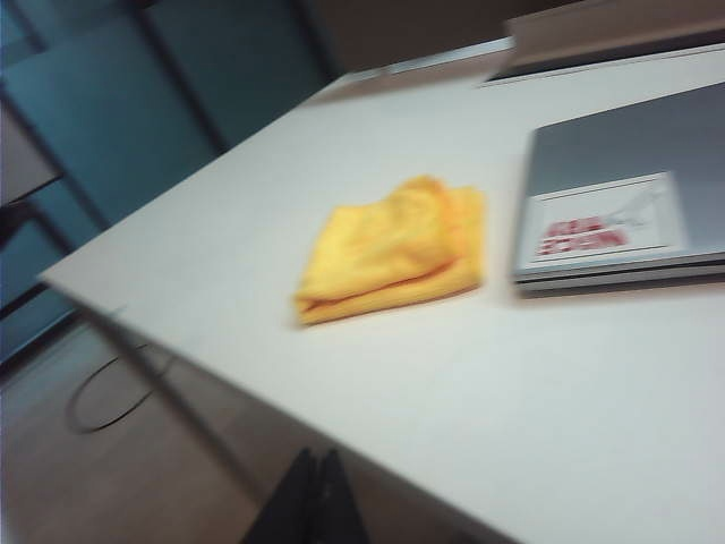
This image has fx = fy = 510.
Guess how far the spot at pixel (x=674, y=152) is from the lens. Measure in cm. 35.9 cm.
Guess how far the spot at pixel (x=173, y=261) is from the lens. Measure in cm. 63.9 cm.
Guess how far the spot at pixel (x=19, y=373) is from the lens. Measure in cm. 223.6 cm.
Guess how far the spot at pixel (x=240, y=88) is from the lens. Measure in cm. 288.4 cm.
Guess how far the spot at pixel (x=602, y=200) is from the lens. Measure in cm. 34.7 cm.
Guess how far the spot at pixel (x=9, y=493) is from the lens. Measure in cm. 155.2 cm.
